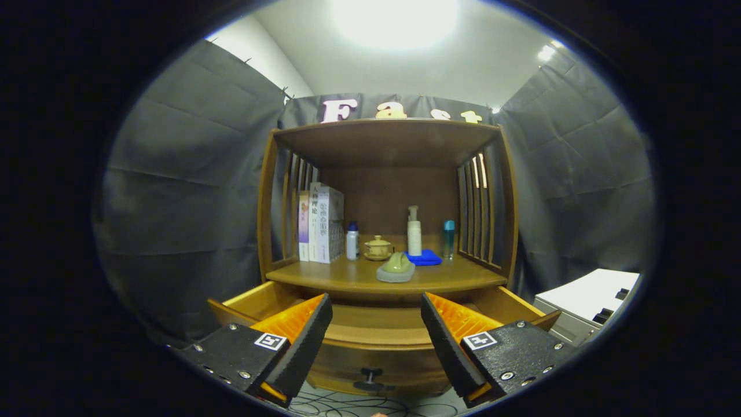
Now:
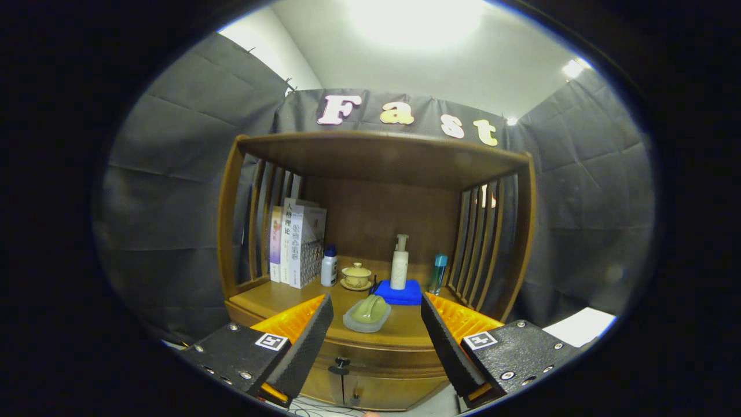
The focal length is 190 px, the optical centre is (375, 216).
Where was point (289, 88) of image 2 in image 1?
[287, 97]
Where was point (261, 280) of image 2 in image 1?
[291, 259]
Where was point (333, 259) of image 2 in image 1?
[356, 234]
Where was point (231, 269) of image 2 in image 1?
[268, 247]
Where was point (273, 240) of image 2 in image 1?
[302, 221]
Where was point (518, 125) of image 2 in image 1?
[501, 112]
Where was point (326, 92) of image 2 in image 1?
[323, 98]
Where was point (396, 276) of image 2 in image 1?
[413, 243]
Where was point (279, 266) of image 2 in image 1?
[308, 244]
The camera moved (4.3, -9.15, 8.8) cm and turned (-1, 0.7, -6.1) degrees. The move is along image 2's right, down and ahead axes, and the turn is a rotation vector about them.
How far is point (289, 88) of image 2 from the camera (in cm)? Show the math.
In image 1: (287, 97)
Lens distortion: too large to triangulate
Depth ≈ 103.9 cm
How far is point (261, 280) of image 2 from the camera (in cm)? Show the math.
In image 1: (291, 259)
Lens distortion: too large to triangulate
Depth ≈ 40.6 cm
